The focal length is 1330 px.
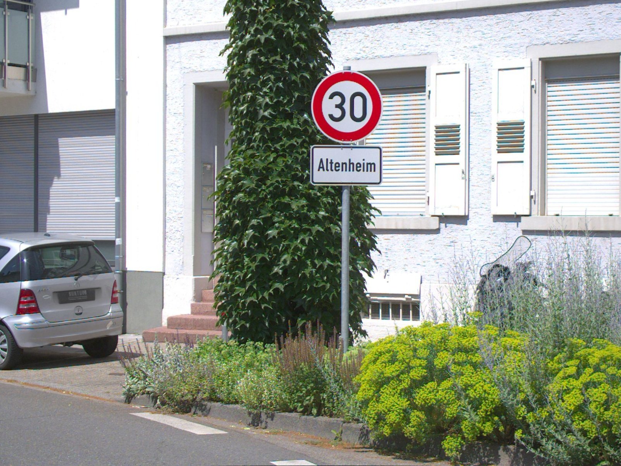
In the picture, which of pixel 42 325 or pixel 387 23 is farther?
pixel 387 23

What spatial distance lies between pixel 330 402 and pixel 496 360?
2.14m

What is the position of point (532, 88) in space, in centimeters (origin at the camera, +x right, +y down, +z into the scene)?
(268, -174, 1606)

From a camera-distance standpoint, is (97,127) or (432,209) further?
(97,127)

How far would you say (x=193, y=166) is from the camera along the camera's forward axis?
18946 millimetres

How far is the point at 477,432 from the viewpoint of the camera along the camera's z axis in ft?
28.9

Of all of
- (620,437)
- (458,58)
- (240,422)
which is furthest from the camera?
(458,58)

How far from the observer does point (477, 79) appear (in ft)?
53.9

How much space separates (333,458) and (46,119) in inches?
496

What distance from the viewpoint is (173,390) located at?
11.6 meters

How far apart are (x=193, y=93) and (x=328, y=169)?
8327mm

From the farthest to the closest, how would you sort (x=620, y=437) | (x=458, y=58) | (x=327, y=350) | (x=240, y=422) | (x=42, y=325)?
(x=458, y=58) > (x=42, y=325) > (x=240, y=422) > (x=327, y=350) > (x=620, y=437)

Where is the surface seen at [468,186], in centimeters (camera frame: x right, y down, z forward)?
(197, -58, 1650)

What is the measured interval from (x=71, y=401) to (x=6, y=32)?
8715 millimetres

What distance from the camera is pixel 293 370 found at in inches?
411

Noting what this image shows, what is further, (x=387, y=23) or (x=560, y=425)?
(x=387, y=23)

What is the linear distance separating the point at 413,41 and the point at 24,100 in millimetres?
6969

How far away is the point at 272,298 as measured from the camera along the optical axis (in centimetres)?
1184

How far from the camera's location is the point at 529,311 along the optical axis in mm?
9888

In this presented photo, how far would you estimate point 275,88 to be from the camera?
11.9 meters

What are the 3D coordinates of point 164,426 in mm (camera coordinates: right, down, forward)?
(-1179, 1560, 10782)

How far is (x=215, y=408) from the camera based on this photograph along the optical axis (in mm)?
11355

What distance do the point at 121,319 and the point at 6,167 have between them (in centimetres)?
614
